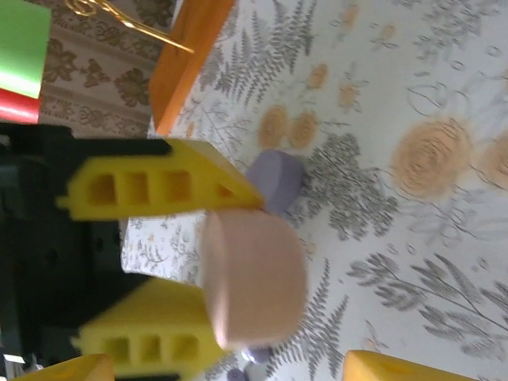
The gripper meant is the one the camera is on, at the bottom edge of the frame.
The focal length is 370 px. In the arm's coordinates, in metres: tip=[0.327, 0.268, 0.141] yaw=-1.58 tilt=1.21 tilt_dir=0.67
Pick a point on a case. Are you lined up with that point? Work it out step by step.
Case: pixel (254, 281)
Going straight down, the gripper lands at: (485, 366)
Offset right in the picture ≈ -0.001 m
Offset up in the picture ≈ 0.024 m
Picture right, in the arm's axes = (cos(yaw), sin(yaw)) = (cos(-1.58), sin(-1.58)) = (-0.009, -1.000)
Picture up, in the arm's axes = (-sin(yaw), cos(yaw)) = (1.000, -0.009)
Move = offset right * picture right + offset up * picture up = -0.001 * (-0.009, -1.000) + 0.024 * (1.000, -0.009) = (0.024, 0.001) m
Goal = tip + move = (0.327, 0.268) + (0.024, 0.001) = (0.351, 0.269) m
Length of the move = sqrt(0.024^2 + 0.001^2) = 0.024 m
Lined up (within 0.02 m)? 0.024 >= 0.02, so no
